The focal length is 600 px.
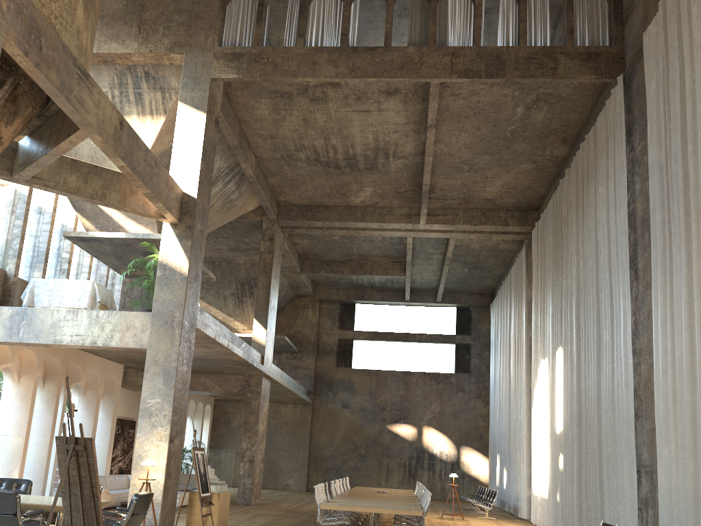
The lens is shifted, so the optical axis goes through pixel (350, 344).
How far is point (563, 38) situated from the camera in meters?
11.8

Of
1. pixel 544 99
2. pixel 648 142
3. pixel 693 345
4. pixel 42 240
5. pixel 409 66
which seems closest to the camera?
pixel 693 345

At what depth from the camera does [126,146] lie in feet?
30.2

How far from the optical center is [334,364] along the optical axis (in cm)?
2777

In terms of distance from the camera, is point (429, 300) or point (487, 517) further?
point (429, 300)

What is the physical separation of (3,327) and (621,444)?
11.7 metres

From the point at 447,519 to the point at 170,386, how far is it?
9.56 meters

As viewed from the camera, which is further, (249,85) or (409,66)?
(249,85)

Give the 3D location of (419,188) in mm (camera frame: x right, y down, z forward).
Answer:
(2022, -4549, 17509)

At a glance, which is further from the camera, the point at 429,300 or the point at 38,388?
the point at 429,300

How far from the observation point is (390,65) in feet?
38.5

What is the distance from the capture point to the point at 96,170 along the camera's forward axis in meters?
10.7

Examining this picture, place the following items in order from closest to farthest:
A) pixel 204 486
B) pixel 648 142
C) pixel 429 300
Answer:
1. pixel 648 142
2. pixel 204 486
3. pixel 429 300

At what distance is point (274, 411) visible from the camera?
1072 inches

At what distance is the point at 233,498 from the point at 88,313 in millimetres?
9953

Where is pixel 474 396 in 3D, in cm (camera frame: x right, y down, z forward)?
(557, 232, 2696)

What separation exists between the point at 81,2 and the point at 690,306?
8997 millimetres

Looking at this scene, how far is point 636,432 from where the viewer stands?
9997 millimetres

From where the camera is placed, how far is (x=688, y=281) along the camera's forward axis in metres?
7.98

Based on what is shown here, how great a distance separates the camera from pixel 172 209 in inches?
437

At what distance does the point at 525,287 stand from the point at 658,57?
33.6ft

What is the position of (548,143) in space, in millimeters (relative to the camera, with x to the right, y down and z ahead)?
(4847, -4911, 14712)

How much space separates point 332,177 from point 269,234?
10.1 ft
